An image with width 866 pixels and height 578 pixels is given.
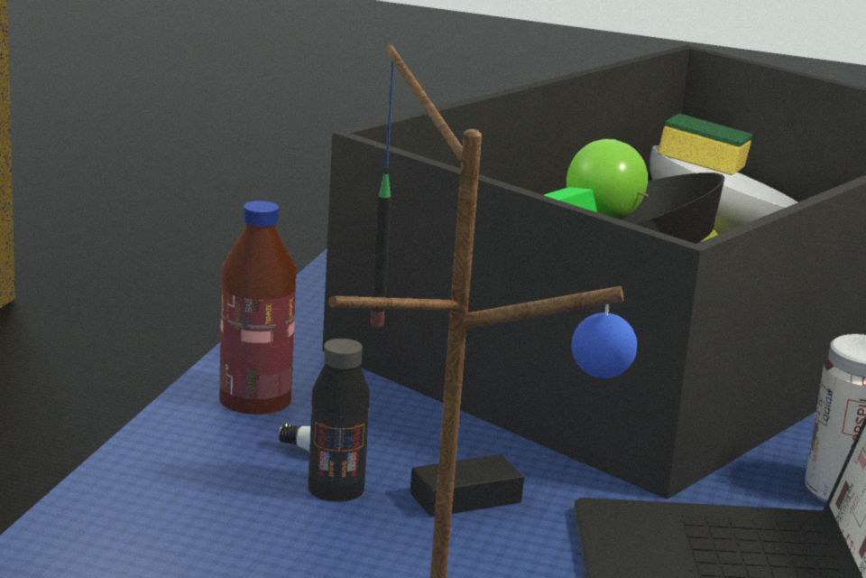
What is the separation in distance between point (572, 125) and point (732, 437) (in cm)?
49.3

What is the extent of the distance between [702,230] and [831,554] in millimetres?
403

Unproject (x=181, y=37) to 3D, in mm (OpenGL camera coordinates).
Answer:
(-838, 838, -5668)

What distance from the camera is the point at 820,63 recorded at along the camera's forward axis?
5930 millimetres

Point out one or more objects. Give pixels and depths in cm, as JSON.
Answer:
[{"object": "sponge", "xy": [704, 144], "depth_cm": 182.1}, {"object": "bottle", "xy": [339, 424], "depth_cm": 134.5}]

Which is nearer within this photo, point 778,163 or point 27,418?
point 778,163

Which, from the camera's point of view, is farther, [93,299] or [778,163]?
[93,299]

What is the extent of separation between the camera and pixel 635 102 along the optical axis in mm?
1927

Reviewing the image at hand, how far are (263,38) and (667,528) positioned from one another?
457.6 centimetres

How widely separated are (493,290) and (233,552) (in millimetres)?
345

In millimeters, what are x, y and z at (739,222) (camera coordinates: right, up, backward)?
(327, 71, -1813)

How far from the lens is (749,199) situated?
179.5 cm

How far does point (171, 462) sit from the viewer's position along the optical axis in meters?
1.413

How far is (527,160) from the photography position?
5.896 ft

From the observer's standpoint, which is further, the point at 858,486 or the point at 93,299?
the point at 93,299

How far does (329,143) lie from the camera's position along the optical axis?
4.655 meters

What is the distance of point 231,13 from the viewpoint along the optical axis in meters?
6.042

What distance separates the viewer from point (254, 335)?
1480 mm
